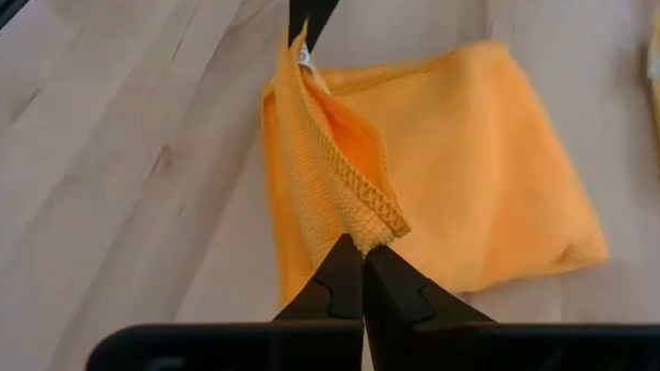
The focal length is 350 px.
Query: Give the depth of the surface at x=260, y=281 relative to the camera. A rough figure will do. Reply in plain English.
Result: The surface at x=260, y=281 lies at roughly 17 cm from the camera.
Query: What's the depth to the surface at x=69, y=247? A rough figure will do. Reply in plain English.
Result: Looking through the camera, the surface at x=69, y=247 is about 18 cm away.
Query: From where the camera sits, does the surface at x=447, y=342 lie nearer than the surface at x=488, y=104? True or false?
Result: True.
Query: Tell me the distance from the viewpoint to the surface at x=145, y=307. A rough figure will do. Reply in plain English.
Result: The camera sees the surface at x=145, y=307 at a depth of 17 cm.
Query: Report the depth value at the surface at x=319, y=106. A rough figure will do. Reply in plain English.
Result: From where the picture was taken, the surface at x=319, y=106 is about 14 cm away.
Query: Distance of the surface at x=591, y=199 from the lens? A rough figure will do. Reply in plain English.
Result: Measured from the camera, the surface at x=591, y=199 is 20 cm away.
